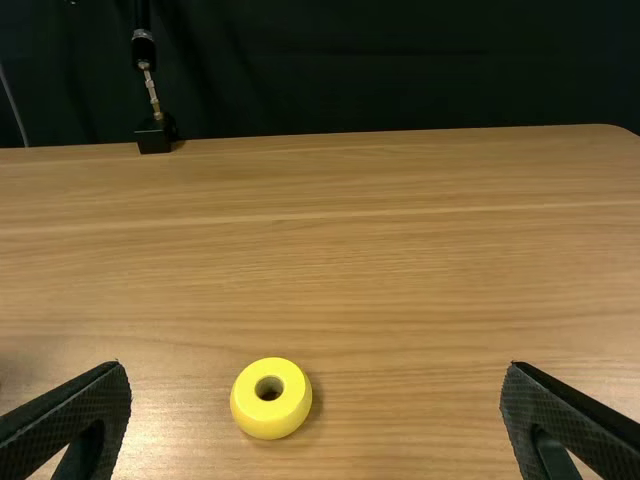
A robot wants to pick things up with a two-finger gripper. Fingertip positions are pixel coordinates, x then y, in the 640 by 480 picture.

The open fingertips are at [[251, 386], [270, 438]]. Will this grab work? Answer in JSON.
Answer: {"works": false, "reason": "too_narrow"}

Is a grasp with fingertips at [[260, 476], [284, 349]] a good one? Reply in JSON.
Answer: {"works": true}

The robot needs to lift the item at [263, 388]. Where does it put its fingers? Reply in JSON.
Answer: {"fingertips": [[216, 418], [328, 391]]}

